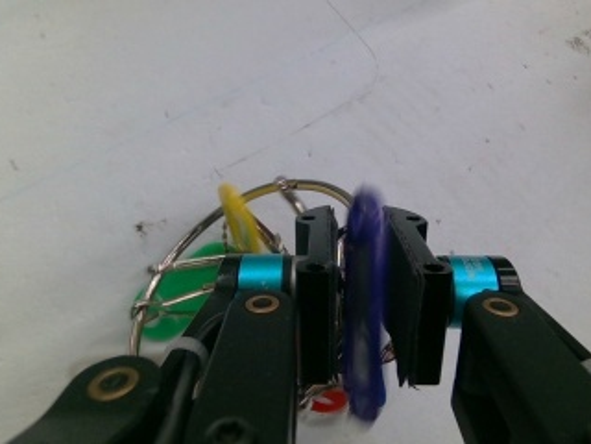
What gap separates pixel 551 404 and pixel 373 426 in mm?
125

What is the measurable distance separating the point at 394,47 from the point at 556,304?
17.5 cm

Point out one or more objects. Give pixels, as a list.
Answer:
- blue plastic tag (366, 278)

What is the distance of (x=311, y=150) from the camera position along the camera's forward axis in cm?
20.2

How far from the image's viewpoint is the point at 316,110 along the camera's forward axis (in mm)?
213

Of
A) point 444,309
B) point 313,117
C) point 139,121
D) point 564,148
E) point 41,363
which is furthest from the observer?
point 564,148

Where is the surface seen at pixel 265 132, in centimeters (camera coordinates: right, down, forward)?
(-1.5, -4.5, 20.1)

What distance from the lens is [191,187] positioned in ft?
0.593

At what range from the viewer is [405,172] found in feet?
0.686

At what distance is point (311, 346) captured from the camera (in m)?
0.081

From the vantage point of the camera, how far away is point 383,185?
20.2cm

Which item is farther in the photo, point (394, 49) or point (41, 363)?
point (394, 49)

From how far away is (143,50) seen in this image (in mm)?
204

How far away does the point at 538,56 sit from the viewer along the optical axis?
0.905 ft

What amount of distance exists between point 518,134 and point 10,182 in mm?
266

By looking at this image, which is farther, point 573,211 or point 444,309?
point 573,211

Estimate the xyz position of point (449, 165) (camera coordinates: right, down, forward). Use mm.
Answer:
(86, -31, 218)

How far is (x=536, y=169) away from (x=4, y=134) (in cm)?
27.3
